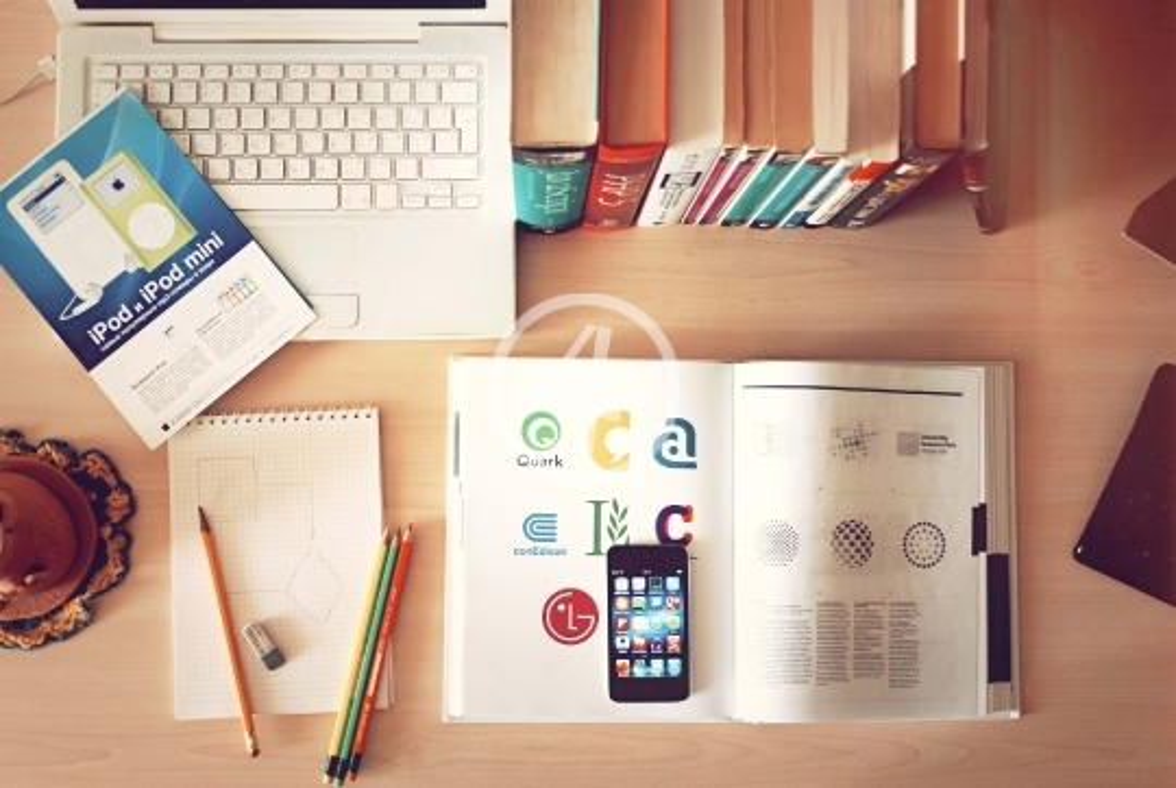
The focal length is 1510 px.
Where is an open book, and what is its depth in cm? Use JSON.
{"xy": [758, 519], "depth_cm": 107.6}
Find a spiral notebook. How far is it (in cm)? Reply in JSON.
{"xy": [273, 553], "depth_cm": 108.9}
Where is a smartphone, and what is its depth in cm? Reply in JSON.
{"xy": [647, 623], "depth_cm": 108.0}
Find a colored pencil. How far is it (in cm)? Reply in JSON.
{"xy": [229, 634], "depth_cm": 107.7}
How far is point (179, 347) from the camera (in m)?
1.08
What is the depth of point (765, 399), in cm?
107.6
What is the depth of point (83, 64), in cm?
107.5
